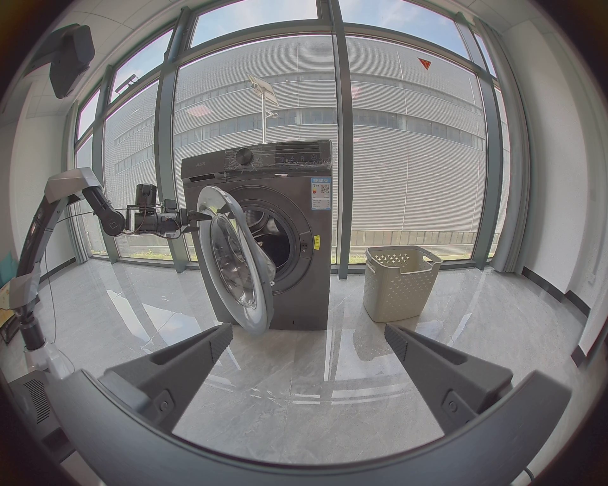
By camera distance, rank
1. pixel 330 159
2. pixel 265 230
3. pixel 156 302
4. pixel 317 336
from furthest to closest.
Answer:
pixel 156 302 > pixel 317 336 > pixel 265 230 > pixel 330 159

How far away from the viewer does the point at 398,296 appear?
710 mm

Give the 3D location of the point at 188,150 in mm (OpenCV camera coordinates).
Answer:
(-959, -766, 1072)

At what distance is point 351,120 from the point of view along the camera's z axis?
0.85 metres

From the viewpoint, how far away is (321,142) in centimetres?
48.4

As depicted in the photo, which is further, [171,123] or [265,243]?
[171,123]

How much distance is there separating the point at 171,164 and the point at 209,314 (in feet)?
4.20

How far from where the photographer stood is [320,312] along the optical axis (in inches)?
27.76

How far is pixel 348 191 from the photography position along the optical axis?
3.316ft

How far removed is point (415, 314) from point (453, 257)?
100.4cm

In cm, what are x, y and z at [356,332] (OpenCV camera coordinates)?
(25.8, 44.4, 73.4)

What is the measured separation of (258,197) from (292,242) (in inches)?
7.93

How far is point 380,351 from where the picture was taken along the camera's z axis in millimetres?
617

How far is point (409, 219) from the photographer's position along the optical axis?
1154 millimetres

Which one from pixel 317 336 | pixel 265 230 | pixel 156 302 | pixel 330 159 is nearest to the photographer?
pixel 330 159

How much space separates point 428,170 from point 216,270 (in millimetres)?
1529

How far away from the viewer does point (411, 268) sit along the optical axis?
907mm

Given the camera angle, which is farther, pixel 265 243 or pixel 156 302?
pixel 156 302

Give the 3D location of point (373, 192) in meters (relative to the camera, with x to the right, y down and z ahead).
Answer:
(0.490, -0.361, 1.100)

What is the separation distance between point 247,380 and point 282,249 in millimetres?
550

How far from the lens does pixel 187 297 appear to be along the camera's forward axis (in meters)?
0.98

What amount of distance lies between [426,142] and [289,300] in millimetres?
1428
